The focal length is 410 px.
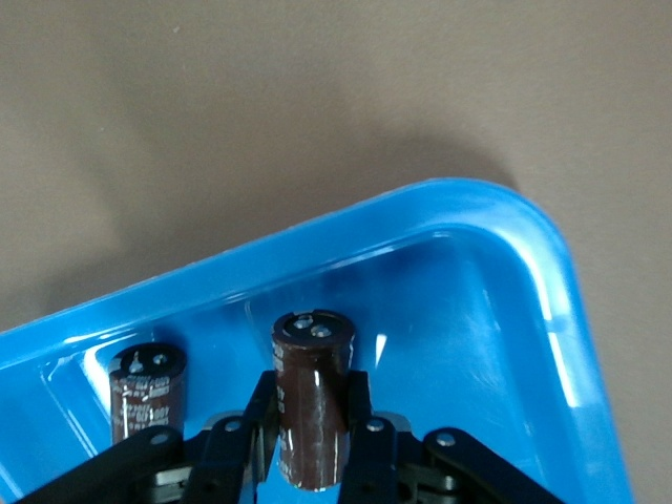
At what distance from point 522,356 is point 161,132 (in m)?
0.159

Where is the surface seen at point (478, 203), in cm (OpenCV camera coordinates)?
(3.8, -1.5, 11.2)

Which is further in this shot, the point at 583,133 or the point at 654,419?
the point at 654,419

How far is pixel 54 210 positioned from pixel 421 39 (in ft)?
0.538

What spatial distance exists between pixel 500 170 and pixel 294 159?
0.073 meters

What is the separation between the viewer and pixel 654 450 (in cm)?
16.2

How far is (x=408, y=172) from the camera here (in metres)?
0.145

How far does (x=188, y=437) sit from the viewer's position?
0.640ft

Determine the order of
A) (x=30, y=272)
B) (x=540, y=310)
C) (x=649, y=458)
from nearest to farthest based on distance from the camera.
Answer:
(x=540, y=310), (x=649, y=458), (x=30, y=272)

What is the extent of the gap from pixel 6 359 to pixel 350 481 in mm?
151

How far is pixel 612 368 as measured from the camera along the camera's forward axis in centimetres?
15.5

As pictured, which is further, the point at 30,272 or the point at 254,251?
the point at 30,272

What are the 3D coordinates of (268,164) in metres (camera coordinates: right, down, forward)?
(-0.027, -0.035, 0.153)

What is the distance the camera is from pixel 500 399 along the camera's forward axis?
0.164 meters

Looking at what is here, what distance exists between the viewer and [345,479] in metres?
0.088

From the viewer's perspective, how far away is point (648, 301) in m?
0.145

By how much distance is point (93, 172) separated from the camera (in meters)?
0.166
